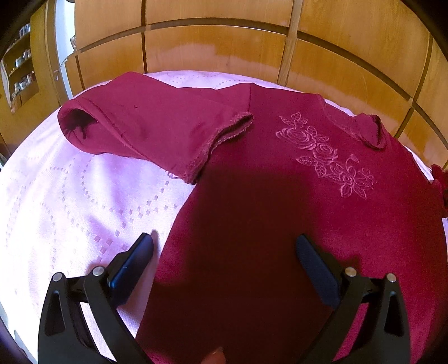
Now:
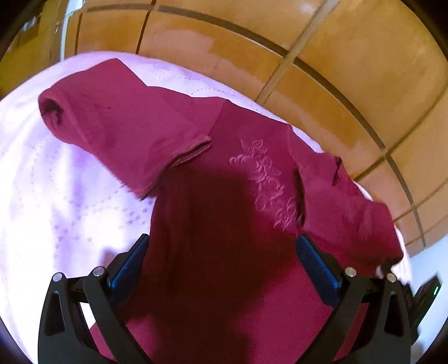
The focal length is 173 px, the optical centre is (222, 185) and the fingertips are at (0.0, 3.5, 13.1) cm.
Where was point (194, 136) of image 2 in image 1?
[233, 115]
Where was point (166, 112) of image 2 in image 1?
[196, 100]
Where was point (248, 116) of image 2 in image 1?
[277, 94]
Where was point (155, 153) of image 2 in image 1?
[197, 135]
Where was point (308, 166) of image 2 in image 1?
[350, 129]
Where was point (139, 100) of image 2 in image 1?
[165, 95]
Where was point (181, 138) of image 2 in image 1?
[220, 119]
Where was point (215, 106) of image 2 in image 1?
[242, 90]
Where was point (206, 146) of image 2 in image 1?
[248, 122]
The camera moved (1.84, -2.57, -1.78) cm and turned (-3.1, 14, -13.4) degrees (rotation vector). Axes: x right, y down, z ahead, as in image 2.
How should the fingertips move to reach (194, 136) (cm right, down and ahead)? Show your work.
In image 1: (233, 115)
Lens distortion: small
With the camera's turn undone = (233, 115) rotated by (3.1, -14, 13.4) degrees = (208, 103)
Shift in y = 103 - 136 = -33 px
Pixels from centre = 103 - 185 = -82 px
Depth = (focal length * move down - pixels from centre * move ahead) / shift = (173 * (-2.57) - (-82) * (-1.78)) / (-33) = (-444.61 - 145.96) / (-33) = -590.57 / (-33) = 17.9 cm
Right of the camera: about -3.0 cm
Down from the camera: about -5.3 cm
Offset = (right, down, depth) - fingertips = (-3.0, -5.3, 17.9) - (0.0, 3.5, 13.1) = (-3.0, -8.8, 4.8) cm
Between the fingers? no
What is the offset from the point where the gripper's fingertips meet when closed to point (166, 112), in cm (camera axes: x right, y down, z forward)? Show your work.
In image 1: (196, 100)
Lens distortion: large, but it has little effect on this depth
With the camera's turn undone = (196, 100) rotated by (3.1, -14, 13.4) degrees = (173, 74)
Shift in y = 74 - 112 = -38 px
Pixels from centre = 74 - 185 = -111 px
Depth = (focal length * move down - pixels from centre * move ahead) / shift = (173 * (-2.57) - (-111) * (-1.78)) / (-38) = (-444.61 - 197.58) / (-38) = -642.19 / (-38) = 16.9 cm
Right of the camera: about -6.2 cm
Down from the camera: about -7.9 cm
Offset = (right, down, depth) - fingertips = (-6.2, -7.9, 16.9) - (0.0, 3.5, 13.1) = (-6.2, -11.4, 3.8) cm
Between the fingers? no
